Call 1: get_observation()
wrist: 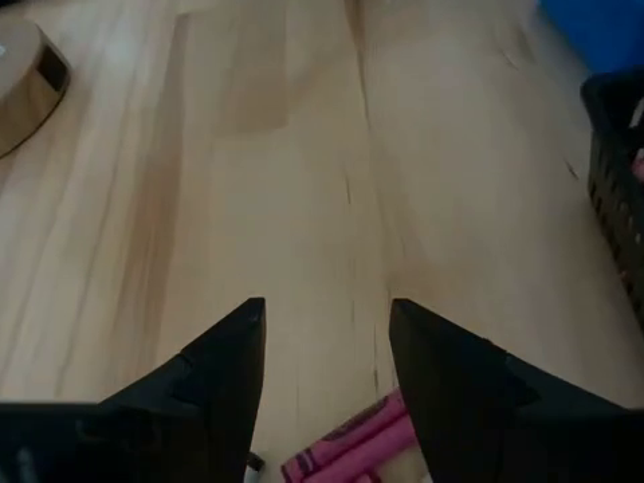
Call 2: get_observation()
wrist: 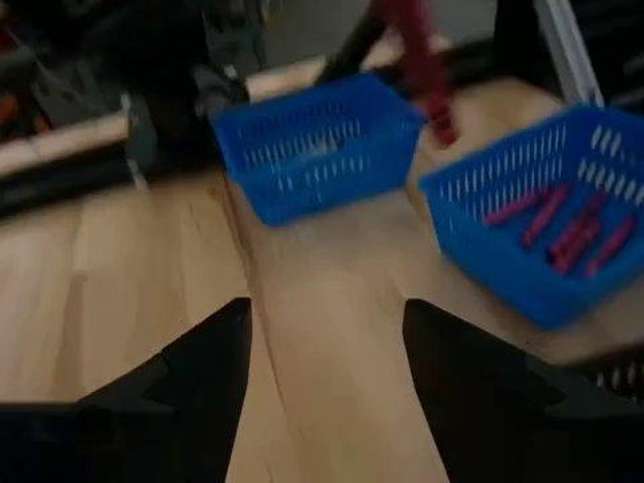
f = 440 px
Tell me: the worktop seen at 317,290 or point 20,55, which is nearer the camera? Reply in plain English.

It's the worktop seen at 317,290.

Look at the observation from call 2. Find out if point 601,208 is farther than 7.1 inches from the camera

Yes

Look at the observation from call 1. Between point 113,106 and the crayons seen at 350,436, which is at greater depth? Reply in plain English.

I think point 113,106.

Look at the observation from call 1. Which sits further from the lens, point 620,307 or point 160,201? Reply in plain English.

I think point 160,201.

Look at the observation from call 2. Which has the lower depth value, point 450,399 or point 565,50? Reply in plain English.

Point 450,399 sits closer.

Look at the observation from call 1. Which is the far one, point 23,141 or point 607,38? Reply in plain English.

point 23,141

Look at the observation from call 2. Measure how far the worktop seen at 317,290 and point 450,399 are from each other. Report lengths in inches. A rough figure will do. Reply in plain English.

approx 8 inches

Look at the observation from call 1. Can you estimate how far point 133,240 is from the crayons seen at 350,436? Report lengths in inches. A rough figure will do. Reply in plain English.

Somewhere around 6 inches.

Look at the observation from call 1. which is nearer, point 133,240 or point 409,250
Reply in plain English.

Point 409,250 is closest.

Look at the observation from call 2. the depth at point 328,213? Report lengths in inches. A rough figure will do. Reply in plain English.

It's roughly 14 inches from the lens.

